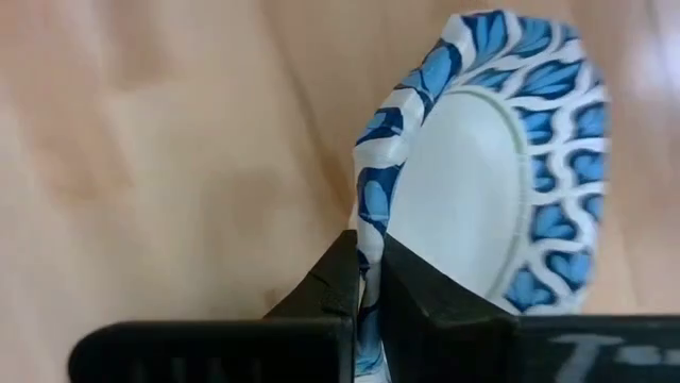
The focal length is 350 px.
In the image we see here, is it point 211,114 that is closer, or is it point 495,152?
point 495,152

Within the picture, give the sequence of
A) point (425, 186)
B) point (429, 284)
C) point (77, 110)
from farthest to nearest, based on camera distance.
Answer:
point (77, 110)
point (425, 186)
point (429, 284)

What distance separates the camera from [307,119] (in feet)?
0.618

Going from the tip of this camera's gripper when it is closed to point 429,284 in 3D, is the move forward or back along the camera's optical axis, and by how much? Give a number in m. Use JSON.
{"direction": "back", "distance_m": 0.039}

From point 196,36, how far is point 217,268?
125mm

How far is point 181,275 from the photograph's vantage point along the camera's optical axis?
0.190m

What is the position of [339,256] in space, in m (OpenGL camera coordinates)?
(0.000, -0.016, -0.084)

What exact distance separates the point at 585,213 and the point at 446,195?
0.230 feet

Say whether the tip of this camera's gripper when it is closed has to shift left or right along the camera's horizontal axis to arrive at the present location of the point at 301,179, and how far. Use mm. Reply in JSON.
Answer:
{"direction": "left", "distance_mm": 31}

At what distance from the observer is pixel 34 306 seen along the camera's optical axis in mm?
185

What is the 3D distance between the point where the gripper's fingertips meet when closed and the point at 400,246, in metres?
0.019

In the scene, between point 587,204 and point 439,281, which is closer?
point 439,281

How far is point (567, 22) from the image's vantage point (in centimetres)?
19.6

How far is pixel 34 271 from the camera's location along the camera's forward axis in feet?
0.601

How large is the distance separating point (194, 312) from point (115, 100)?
12.2 cm

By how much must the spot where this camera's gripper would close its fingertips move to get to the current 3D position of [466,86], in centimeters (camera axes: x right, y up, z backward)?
(4.4, 6.2, -3.6)

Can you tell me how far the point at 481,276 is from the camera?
0.169 m

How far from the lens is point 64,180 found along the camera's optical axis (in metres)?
0.180

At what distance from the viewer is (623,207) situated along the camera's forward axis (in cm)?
20.9

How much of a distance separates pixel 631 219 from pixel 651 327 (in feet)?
0.750

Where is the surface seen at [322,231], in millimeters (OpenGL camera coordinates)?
(-9, -24, -195)

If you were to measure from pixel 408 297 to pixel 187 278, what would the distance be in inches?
6.26

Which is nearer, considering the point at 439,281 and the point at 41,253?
the point at 439,281

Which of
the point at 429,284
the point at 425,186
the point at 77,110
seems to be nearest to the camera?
the point at 429,284

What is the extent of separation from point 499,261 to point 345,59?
0.131 meters

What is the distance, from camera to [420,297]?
0.216 ft

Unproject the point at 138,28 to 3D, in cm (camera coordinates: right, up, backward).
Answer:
(-10.3, 8.3, -17.7)
